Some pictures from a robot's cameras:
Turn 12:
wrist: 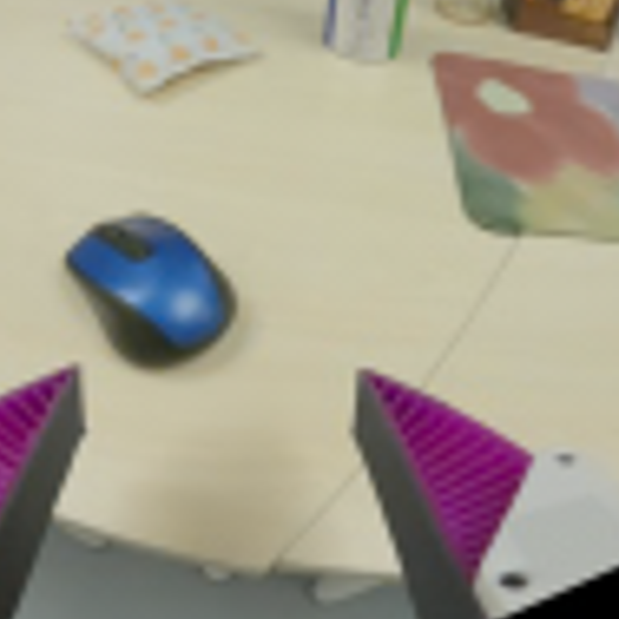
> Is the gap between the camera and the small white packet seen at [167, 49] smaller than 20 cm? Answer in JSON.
{"estimate": false}
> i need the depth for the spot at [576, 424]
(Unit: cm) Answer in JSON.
{"estimate_cm": 26.6}
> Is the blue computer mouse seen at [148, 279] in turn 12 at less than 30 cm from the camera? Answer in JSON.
{"estimate": true}
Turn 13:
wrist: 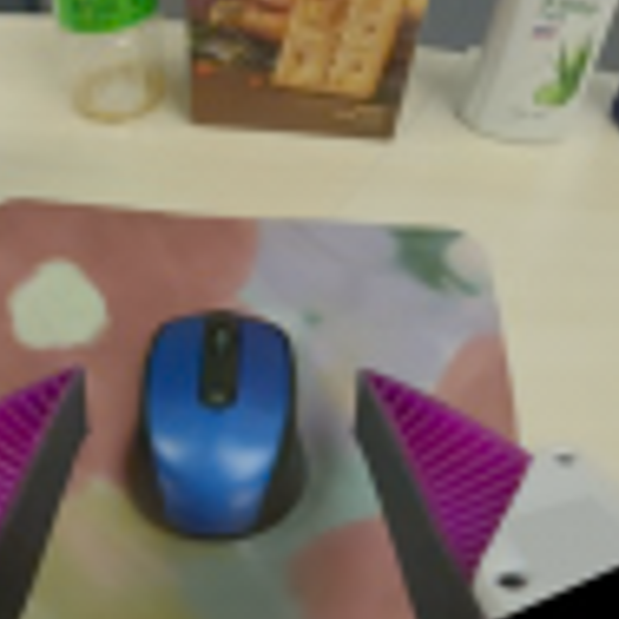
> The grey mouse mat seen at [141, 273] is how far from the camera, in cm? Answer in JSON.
{"estimate_cm": 25.4}
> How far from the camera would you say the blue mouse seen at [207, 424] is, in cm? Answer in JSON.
{"estimate_cm": 18.4}
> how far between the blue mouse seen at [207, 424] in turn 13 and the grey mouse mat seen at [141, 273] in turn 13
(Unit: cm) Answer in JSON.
{"estimate_cm": 9.8}
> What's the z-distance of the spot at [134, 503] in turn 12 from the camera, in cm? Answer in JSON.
{"estimate_cm": 22.3}
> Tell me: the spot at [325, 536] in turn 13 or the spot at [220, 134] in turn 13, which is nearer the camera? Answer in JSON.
{"estimate": "spot at [325, 536] in turn 13"}
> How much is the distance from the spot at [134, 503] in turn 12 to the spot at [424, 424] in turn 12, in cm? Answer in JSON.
{"estimate_cm": 13.7}
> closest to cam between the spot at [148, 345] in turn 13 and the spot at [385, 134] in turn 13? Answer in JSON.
{"estimate": "spot at [148, 345] in turn 13"}
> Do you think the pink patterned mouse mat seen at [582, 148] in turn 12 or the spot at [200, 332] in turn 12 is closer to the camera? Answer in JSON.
{"estimate": "spot at [200, 332] in turn 12"}
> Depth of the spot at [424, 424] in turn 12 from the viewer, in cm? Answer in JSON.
{"estimate_cm": 14.2}
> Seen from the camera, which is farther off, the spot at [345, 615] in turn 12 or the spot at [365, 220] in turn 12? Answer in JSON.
{"estimate": "spot at [345, 615] in turn 12"}
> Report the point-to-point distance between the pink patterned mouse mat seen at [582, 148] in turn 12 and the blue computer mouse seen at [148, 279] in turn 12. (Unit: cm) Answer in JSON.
{"estimate_cm": 33.1}
